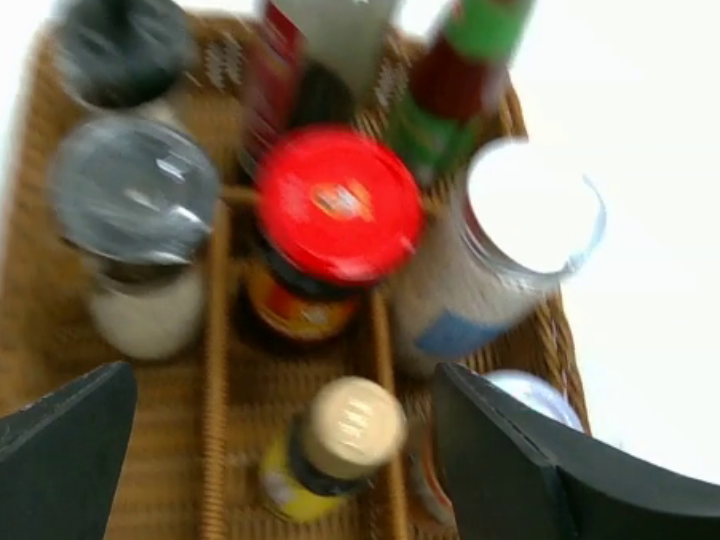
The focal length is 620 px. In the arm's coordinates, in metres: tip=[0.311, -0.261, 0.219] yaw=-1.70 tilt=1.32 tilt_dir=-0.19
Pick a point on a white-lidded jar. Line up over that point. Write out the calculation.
White-lidded jar: at (524, 219)
Spot straight below the gripper: (222, 477)
Offset right in the image: about 0.104 m
Offset up in the image: about 0.085 m
Image right, in the arm's axes = (cos(yaw), sin(yaw)) = (cos(-1.70), sin(-1.70)) = (-0.129, -0.992)
Image up, in the arm's axes = (-sin(yaw), cos(yaw)) = (0.992, -0.129)
Move = offset right * image right + offset up * image up = 0.104 * (-0.129, -0.992) + 0.085 * (0.992, -0.129) = (0.071, -0.114) m
Target = tip + move = (0.311, -0.261) + (0.071, -0.114) = (0.382, -0.375) m
Length of the move = sqrt(0.071^2 + (-0.114)^2) = 0.134 m
Already lined up (within 0.02 m)? 0.134 >= 0.02, so no
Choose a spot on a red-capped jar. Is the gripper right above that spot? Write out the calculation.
Red-capped jar: at (339, 214)
Spot straight below the gripper: (222, 477)
Offset right in the image: about 0.033 m
Offset up in the image: about 0.089 m
Image right, in the arm's axes = (cos(yaw), sin(yaw)) = (cos(-1.70), sin(-1.70)) = (-0.129, -0.992)
Image up, in the arm's axes = (-sin(yaw), cos(yaw)) = (0.992, -0.129)
Move = offset right * image right + offset up * image up = 0.033 * (-0.129, -0.992) + 0.089 * (0.992, -0.129) = (0.084, -0.044) m
Target = tip + move = (0.311, -0.261) + (0.084, -0.044) = (0.395, -0.305) m
Length of the move = sqrt(0.084^2 + (-0.044)^2) = 0.095 m
Lined up (within 0.02 m)? 0.095 >= 0.02, so no
